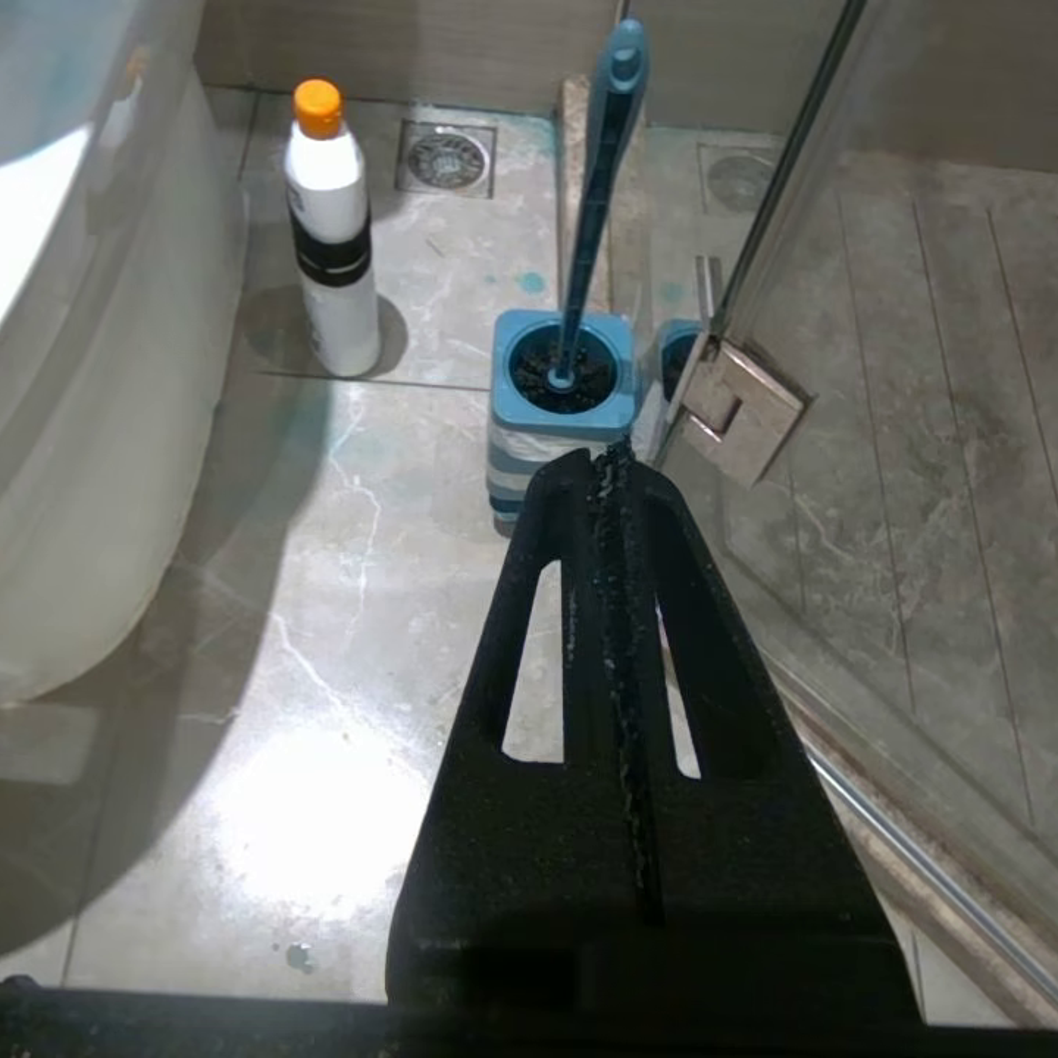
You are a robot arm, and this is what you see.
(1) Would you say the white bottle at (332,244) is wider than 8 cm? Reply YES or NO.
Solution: NO
